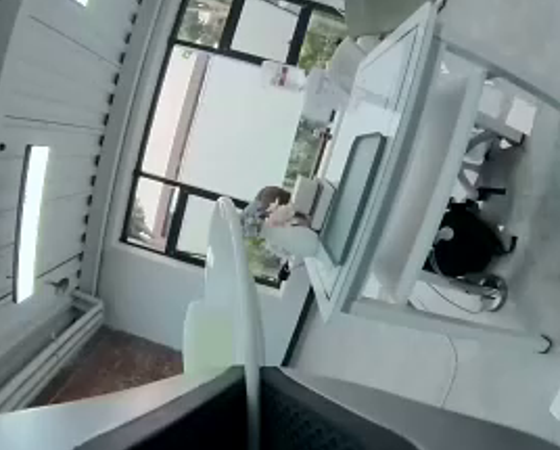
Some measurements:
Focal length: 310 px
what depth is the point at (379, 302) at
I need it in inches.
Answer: That's 31.5 in.
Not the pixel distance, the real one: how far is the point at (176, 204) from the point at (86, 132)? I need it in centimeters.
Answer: About 135.9 cm.
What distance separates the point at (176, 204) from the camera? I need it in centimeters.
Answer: Estimated at 380.0 cm.
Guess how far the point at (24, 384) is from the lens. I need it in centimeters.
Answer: The point at (24, 384) sits about 211.7 cm away.
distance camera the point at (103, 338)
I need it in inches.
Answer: 141.1 in, roughly.
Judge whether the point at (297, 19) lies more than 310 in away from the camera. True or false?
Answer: False.
